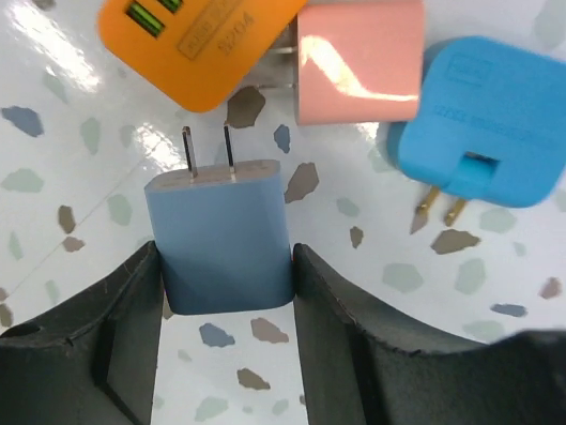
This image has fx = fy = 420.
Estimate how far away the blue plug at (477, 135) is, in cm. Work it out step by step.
Actual span ≈ 6.0 cm
Opposite edges: (477, 38), (477, 198)
Span in pixels = 198 - 38 = 160 px
Distance = focal length * actual span / span in pixels = 420 * 6.0 / 160 = 15.8 cm
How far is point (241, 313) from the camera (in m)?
0.206
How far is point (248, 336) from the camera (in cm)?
21.0
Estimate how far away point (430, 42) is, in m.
0.164
